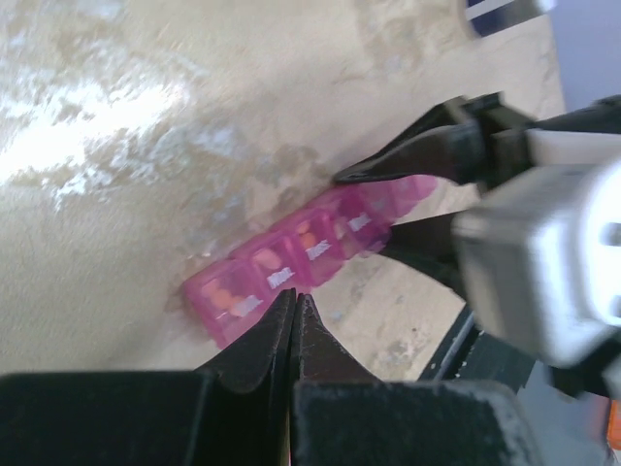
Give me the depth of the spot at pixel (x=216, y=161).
193 millimetres.
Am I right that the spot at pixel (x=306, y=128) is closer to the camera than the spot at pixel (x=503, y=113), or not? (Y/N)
N.
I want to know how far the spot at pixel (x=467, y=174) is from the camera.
138 millimetres.
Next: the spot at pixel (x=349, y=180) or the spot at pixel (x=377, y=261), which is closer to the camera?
The spot at pixel (x=349, y=180).
